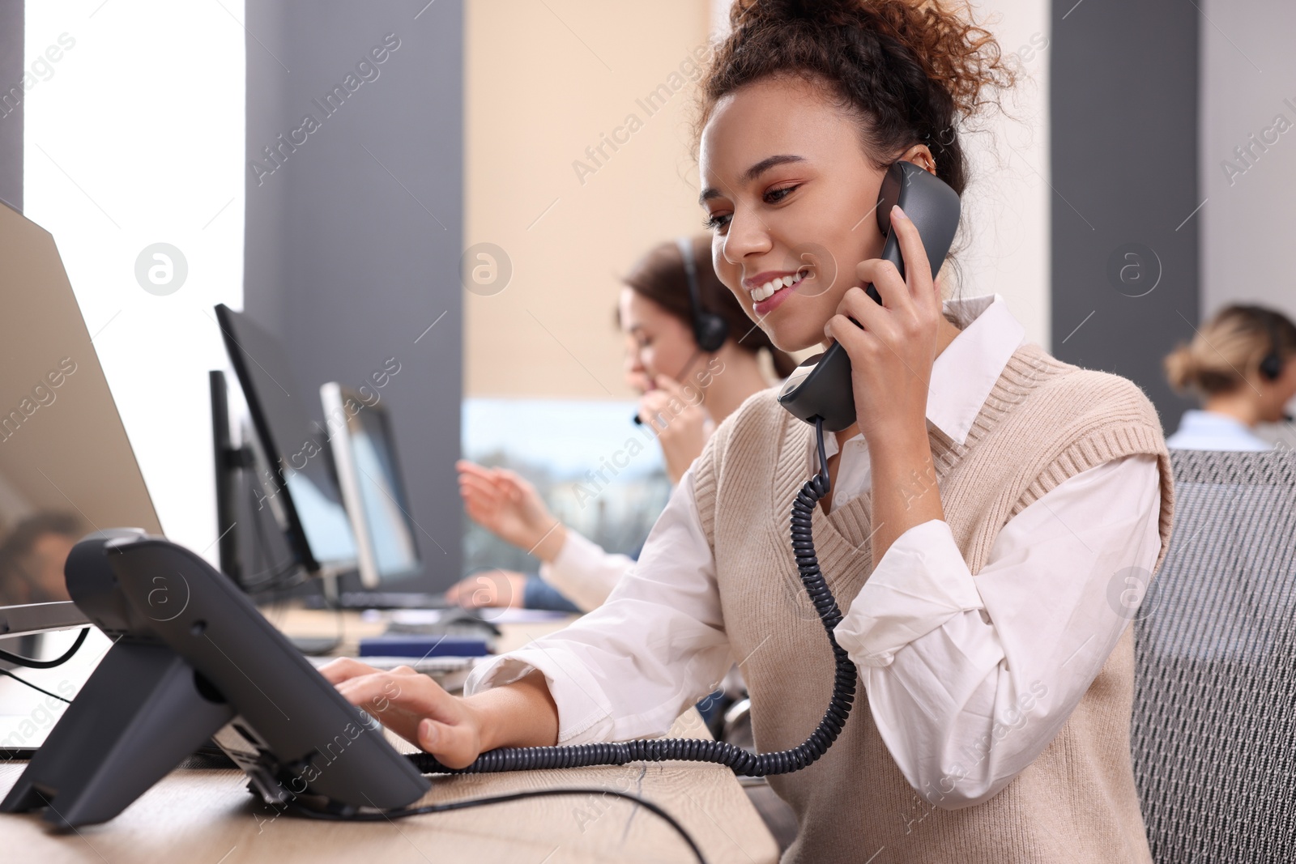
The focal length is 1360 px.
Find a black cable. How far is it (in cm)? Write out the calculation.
Location: (697, 746)
Endpoints: (420, 770), (840, 610)
Span in pixels = √((840 − 420)² + (770 − 610)²) = 449 px
Real span ≈ 28.4 cm
Depth = focal length × real span / span in pixels = 1360 × 28.4 / 449 = 86.0 cm
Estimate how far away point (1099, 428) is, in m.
0.861
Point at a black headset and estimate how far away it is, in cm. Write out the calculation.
Location: (700, 317)
Endpoints: (680, 237), (714, 350)
Span in pixels = √((714 − 680)² + (350 − 237)²) = 118 px
Real span ≈ 15.1 cm
Depth = focal length × real span / span in pixels = 1360 × 15.1 / 118 = 174.0 cm
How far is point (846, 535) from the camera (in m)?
0.929
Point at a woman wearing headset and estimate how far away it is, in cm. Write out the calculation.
Location: (673, 406)
Endpoints: (499, 605), (727, 289)
Span in pixels = √((727 − 499)² + (605 − 289)²) = 390 px
Real span ≈ 50.2 cm
Depth = focal length × real span / span in pixels = 1360 × 50.2 / 390 = 175.1 cm
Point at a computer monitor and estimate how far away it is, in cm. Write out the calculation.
Location: (289, 449)
Endpoints: (222, 304), (334, 572)
Span in pixels = √((334 − 222)² + (572 − 304)²) = 290 px
Real span ≈ 30.3 cm
Depth = focal length × real span / span in pixels = 1360 × 30.3 / 290 = 142.1 cm
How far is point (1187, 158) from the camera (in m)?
2.326
